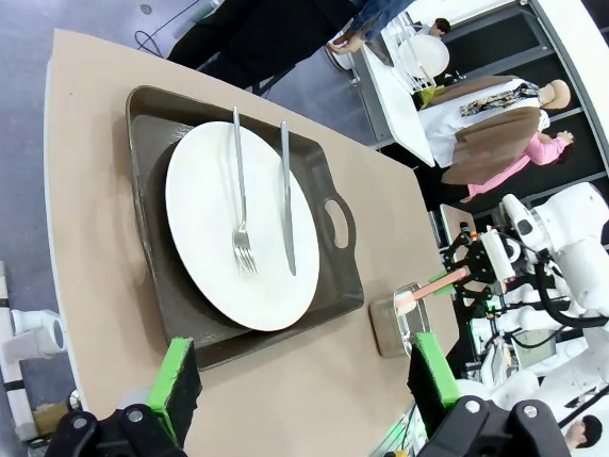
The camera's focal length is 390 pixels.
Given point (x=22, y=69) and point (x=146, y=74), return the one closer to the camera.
Point (x=146, y=74).
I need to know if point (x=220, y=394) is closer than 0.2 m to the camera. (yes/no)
No.
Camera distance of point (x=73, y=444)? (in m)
About 0.076 m.
